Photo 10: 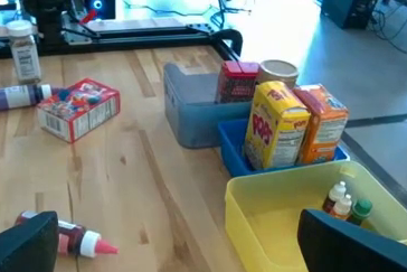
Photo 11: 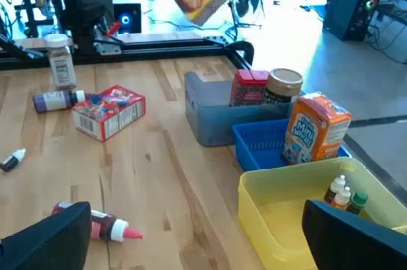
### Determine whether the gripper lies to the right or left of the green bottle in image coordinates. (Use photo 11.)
left

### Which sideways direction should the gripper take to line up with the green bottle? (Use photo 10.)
right

